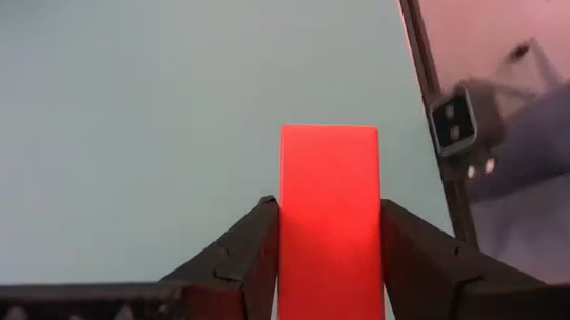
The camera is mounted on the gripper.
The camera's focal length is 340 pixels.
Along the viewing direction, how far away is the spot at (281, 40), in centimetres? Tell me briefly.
28.8 centimeters.
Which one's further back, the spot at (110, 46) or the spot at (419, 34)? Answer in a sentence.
The farther one is the spot at (419, 34).
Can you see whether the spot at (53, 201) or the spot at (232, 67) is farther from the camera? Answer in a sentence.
The spot at (232, 67), it's more distant.
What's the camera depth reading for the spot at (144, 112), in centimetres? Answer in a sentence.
The camera is 25.3 centimeters from the spot at (144, 112).
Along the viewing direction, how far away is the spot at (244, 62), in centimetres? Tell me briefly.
Roughly 27.7 centimeters.
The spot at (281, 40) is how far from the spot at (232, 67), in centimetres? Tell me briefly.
Somewhere around 5.0 centimeters.
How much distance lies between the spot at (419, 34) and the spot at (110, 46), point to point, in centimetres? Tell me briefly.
About 26.6 centimeters.
